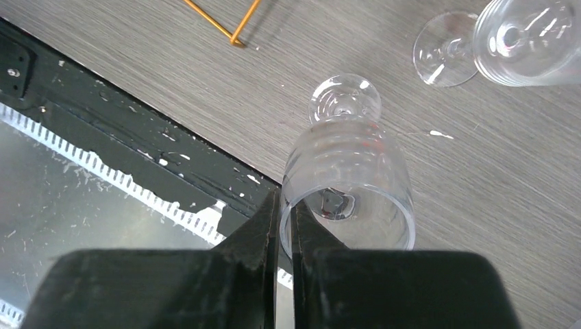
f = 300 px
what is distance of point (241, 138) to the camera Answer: 37 centimetres.
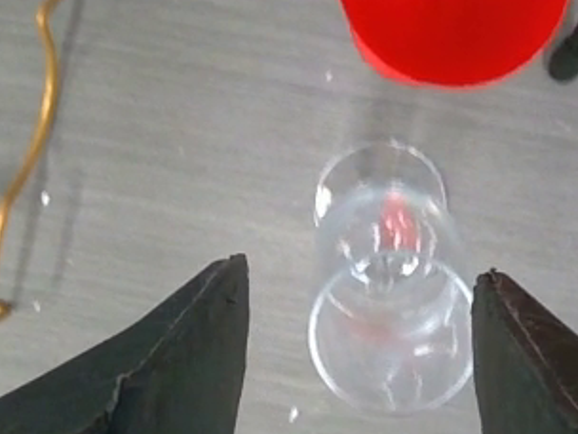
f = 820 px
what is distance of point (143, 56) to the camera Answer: 46 centimetres.
